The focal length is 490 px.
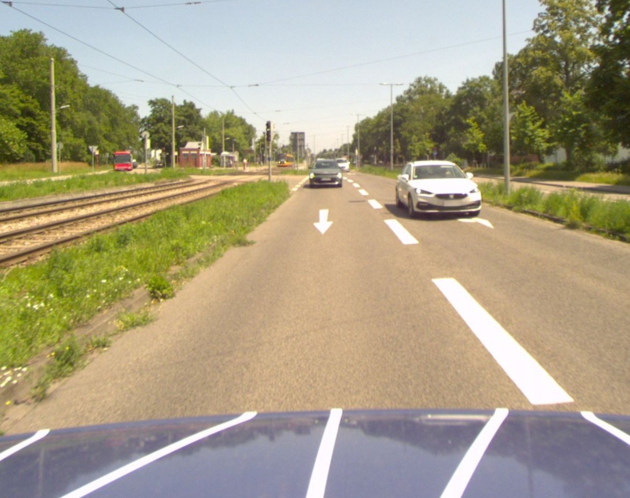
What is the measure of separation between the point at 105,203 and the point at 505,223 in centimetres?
1327

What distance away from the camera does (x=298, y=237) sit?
10887 millimetres

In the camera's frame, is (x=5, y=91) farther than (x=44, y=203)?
Yes

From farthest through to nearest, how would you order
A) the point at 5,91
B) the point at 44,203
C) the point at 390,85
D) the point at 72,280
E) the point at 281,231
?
the point at 5,91, the point at 390,85, the point at 44,203, the point at 281,231, the point at 72,280

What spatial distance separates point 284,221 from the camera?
45.6ft

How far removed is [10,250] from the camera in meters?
9.51

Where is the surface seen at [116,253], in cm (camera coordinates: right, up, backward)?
(-283, -3, -731)

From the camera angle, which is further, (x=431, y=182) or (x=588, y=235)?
(x=431, y=182)

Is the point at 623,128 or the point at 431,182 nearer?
the point at 431,182

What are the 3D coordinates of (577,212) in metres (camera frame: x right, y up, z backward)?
(5.41, 0.76, -9.78)

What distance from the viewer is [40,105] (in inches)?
2801

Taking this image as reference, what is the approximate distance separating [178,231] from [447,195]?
729 cm

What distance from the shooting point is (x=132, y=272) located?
607 cm

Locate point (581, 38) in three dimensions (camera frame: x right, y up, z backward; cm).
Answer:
(2385, 1861, -4001)

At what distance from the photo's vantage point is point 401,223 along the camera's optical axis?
1241 cm

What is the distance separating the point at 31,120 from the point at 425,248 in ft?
253

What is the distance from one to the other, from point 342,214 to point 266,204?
2570mm

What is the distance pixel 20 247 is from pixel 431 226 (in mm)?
8856

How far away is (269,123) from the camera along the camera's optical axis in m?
27.2

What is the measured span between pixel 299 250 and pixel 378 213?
6.06m

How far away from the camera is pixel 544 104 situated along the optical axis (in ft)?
148

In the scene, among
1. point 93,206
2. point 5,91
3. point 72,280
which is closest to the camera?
point 72,280

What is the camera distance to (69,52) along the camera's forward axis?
7740 cm
